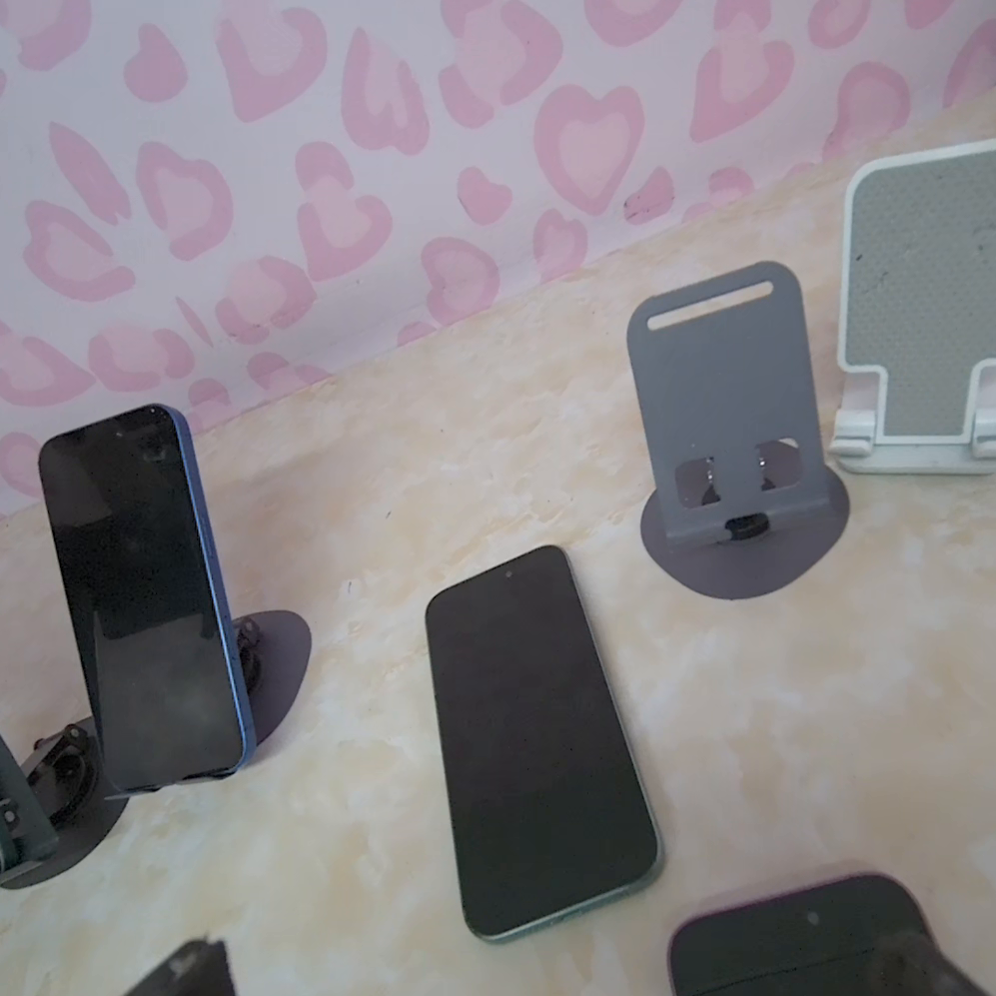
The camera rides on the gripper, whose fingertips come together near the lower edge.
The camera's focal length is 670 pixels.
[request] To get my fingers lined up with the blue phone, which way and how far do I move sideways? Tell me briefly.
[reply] Estimate: 16.6cm to the left.
